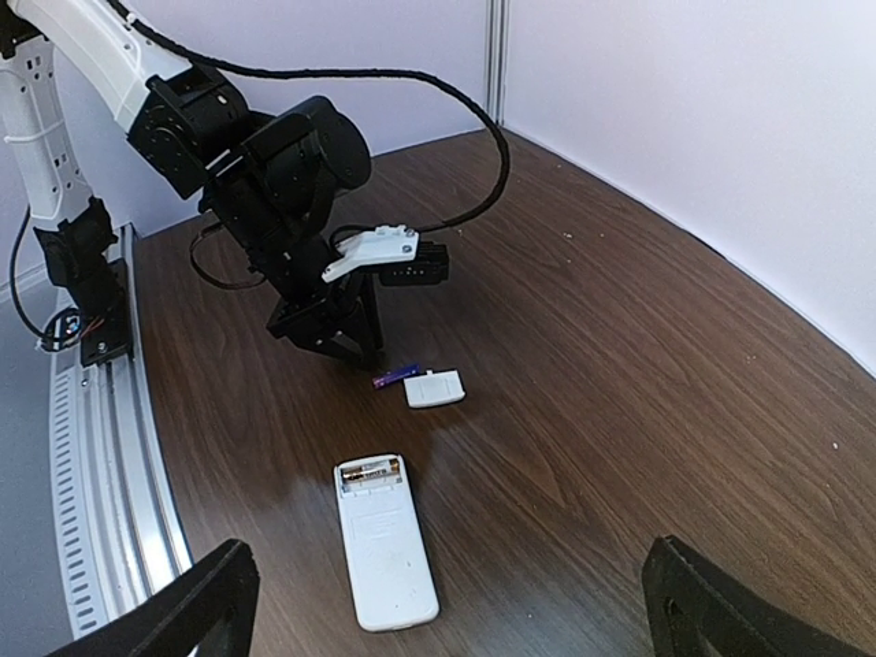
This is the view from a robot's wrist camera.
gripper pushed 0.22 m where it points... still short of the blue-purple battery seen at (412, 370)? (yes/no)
yes
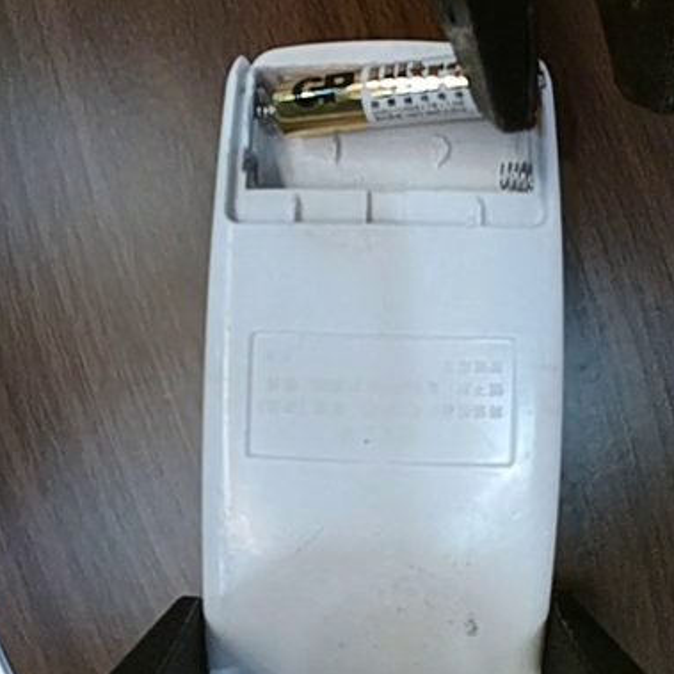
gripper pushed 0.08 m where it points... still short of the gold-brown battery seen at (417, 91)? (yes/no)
no
